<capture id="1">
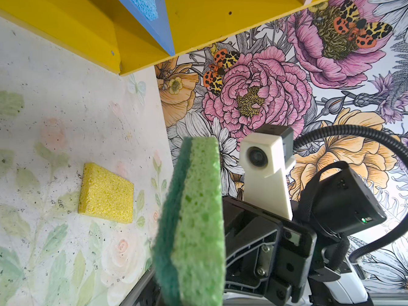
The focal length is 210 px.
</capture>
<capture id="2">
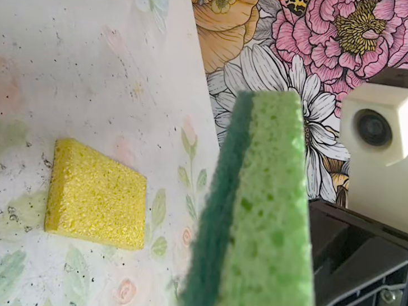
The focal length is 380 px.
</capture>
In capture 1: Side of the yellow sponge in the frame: left.
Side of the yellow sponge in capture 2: left.
